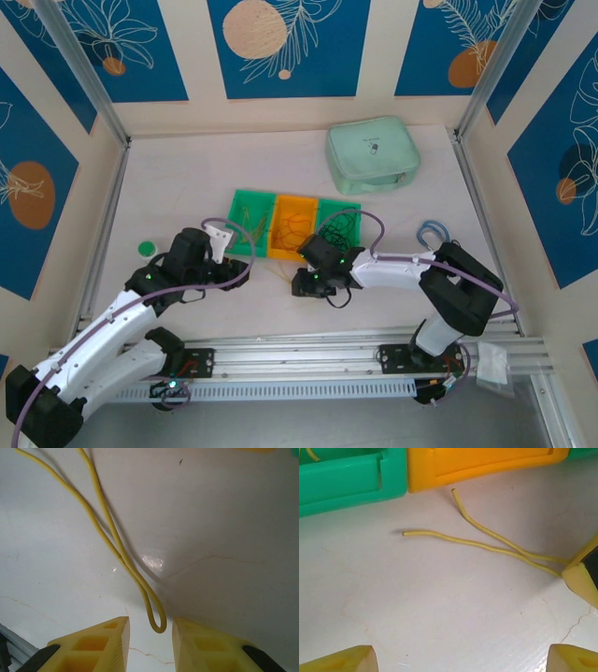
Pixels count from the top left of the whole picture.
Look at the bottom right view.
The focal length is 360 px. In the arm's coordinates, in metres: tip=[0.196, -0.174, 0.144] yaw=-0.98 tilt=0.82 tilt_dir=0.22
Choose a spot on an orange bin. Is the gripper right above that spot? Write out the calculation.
Orange bin: at (483, 458)
Where the gripper would land: (381, 652)
Gap right in the picture ~ 0.049 m
Gap up in the picture ~ 0.113 m
Picture right, in the arm's axes = (cos(yaw), sin(yaw)) = (cos(-0.98), sin(-0.98)) = (0.557, -0.830)
Picture up, in the arm's axes = (-sin(yaw), cos(yaw)) = (0.830, 0.557)
Move = gap right * picture right + gap up * picture up = 0.049 * (0.557, -0.830) + 0.113 * (0.830, 0.557) = (0.121, 0.022) m
Goal = tip + move = (0.196, -0.174) + (0.121, 0.022) = (0.317, -0.152) m
Distance to move = sqrt(0.121**2 + 0.022**2) = 0.123 m
Lined up (within 0.02 m)? 0.123 >= 0.02, so no
